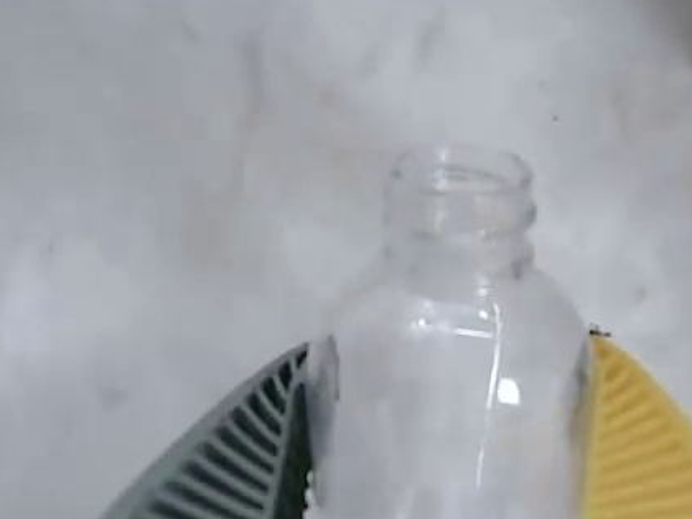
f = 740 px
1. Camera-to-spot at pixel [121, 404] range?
I'd say 17.4 cm.
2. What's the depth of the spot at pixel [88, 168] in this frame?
Its depth is about 16.4 cm.
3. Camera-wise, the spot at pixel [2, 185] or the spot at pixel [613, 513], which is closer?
Looks like the spot at pixel [613, 513].
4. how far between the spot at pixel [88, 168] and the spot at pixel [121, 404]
Best guess: 5.3 cm.
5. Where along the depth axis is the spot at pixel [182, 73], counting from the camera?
Looks like 15.9 cm.
